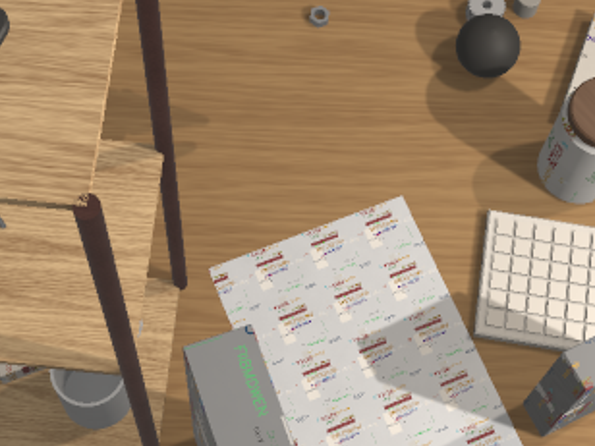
What's the distance to the surface at (352, 257) from the camera position? Tell me briefly.
About 4.5 ft.
Say whether the surface at (389, 333) sits closer to the lens than the surface at (111, 278) does. True or false?
false
Compute the norm of the vector from the surface at (290, 350) to the surface at (352, 257). Tell me briefly.
~0.4 ft
Say whether the jar near (592, 139) is located less than 8 ft from the camera that shot this. True or false?
true
